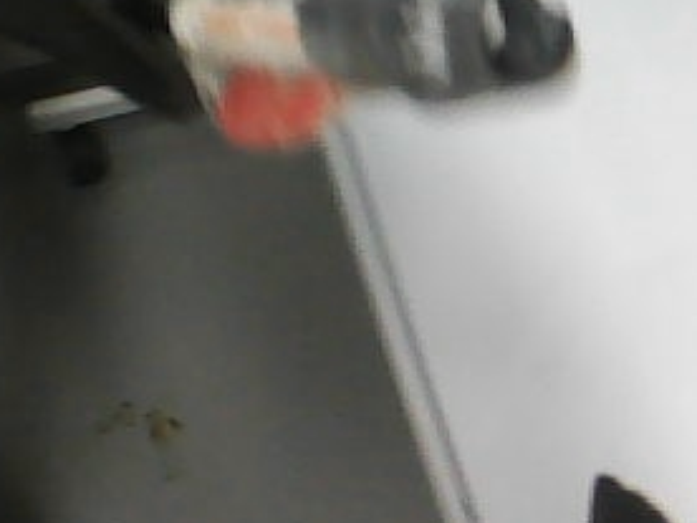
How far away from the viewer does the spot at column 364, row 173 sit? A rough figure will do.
approximately 21 in

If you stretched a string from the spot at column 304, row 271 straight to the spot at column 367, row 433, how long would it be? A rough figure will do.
approximately 7 in

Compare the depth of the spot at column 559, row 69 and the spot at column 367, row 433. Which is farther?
the spot at column 367, row 433

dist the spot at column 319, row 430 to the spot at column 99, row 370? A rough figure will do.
approximately 9 in

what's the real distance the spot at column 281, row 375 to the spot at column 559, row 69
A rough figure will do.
approximately 41 in

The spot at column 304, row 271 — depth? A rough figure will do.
approximately 49 in

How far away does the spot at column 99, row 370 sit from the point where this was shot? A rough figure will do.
approximately 47 in

